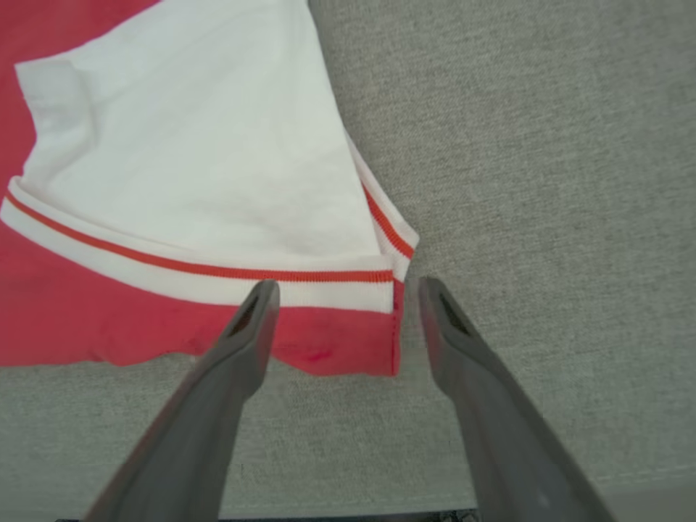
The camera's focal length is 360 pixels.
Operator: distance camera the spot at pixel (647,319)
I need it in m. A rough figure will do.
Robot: 0.11
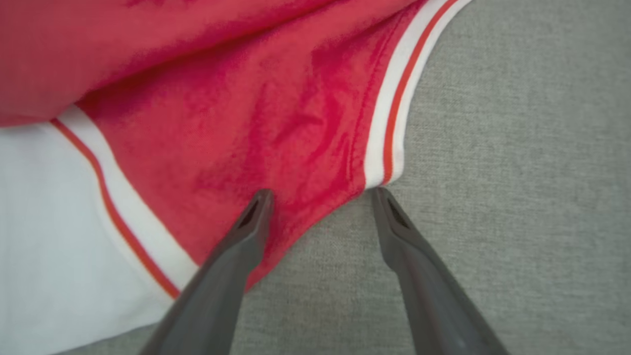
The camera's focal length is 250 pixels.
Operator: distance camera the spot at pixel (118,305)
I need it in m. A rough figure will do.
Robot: 0.10
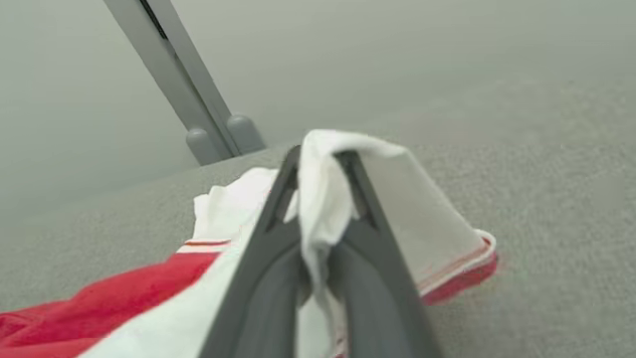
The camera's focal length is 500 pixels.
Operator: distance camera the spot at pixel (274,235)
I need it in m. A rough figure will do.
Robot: 0.08
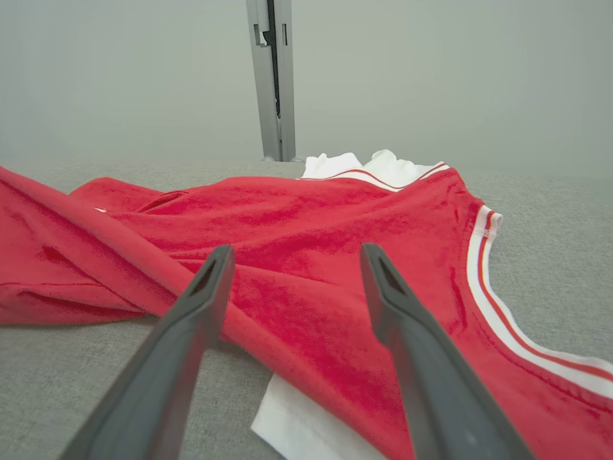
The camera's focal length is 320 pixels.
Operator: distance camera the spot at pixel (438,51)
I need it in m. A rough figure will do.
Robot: 0.57
